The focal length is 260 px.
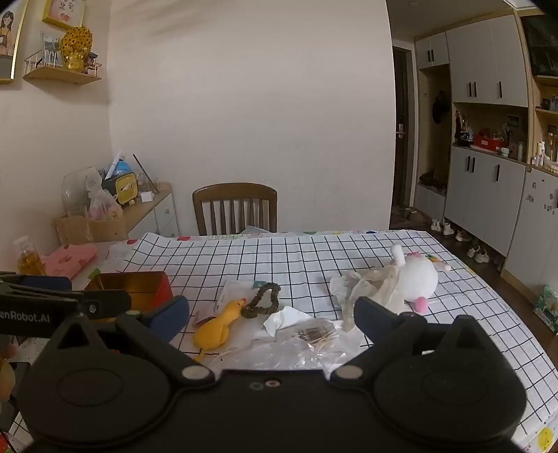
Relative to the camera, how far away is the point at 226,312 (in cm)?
40.5

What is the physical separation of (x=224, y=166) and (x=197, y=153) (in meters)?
0.16

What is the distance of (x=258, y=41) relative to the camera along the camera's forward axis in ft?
3.50

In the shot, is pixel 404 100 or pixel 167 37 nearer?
pixel 167 37

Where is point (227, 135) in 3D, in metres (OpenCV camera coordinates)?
(-0.240, -0.533, 1.264)

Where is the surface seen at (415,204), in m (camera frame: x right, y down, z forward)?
(1.807, -0.426, 2.945)

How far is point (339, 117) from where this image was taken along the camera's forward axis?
49.62 inches

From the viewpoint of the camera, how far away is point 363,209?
1.48m

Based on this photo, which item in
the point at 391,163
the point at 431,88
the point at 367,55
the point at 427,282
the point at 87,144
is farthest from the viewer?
the point at 431,88

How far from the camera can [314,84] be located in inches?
46.49

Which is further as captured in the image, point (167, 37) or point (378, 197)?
point (378, 197)

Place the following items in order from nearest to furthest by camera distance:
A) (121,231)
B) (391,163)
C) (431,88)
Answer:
(121,231) < (391,163) < (431,88)

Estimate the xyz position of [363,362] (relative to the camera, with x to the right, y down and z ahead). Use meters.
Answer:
(0.024, 0.033, 0.060)

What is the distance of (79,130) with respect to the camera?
881 mm

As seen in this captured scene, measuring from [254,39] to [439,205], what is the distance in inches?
98.21

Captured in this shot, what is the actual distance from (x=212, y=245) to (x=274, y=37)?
1132 mm

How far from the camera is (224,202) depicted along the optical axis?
4.504 feet

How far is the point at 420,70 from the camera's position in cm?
227.4

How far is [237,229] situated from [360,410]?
136.7 cm

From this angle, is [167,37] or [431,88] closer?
[167,37]

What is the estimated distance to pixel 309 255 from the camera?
0.65 metres

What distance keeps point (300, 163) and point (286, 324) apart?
3.593 ft

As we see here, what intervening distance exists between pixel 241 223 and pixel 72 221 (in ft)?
2.79
